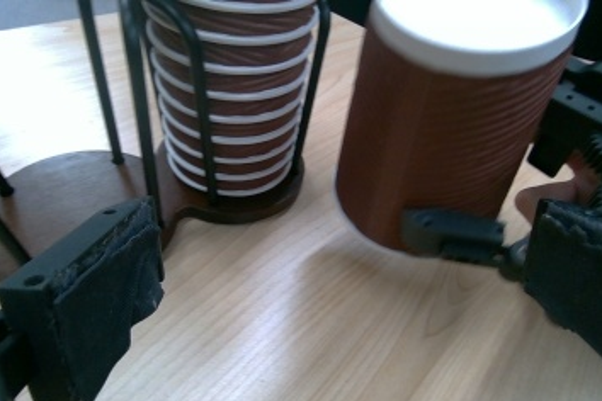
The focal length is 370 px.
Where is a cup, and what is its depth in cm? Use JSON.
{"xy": [463, 60], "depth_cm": 12.1}
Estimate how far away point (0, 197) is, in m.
0.214
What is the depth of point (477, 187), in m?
0.154
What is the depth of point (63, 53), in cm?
35.6
